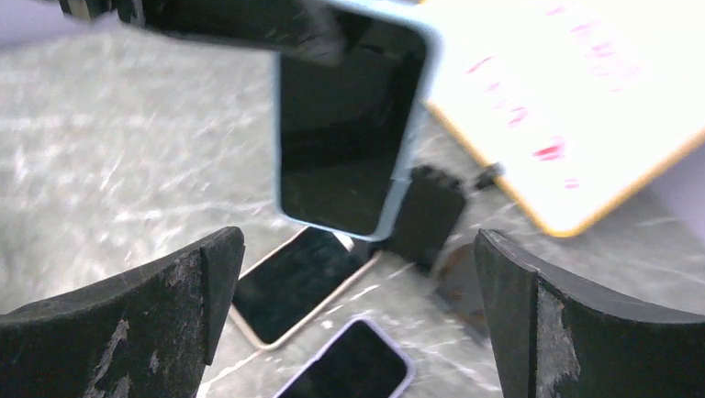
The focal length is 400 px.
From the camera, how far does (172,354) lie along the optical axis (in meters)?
0.101

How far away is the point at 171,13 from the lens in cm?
16.2

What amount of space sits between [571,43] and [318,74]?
0.354 meters

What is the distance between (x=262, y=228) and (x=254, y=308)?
89mm

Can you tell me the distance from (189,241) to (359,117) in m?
0.290

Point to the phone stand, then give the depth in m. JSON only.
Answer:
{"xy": [427, 215], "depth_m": 0.383}

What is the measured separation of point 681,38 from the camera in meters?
0.352

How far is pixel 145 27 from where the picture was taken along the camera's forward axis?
161 millimetres

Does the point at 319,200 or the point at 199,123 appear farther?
the point at 199,123

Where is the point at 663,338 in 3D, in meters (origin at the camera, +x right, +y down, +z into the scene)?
(0.041, 0.019, 0.051)

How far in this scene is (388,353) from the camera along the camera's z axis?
1.202ft

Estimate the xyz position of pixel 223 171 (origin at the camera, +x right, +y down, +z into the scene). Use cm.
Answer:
(-14.8, -3.1, 46.5)

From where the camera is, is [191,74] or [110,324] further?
[191,74]

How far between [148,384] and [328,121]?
0.142 meters

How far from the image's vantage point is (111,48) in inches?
21.80

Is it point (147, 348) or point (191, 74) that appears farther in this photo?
point (191, 74)

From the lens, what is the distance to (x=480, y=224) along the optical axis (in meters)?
0.455

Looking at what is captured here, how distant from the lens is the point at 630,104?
379 mm
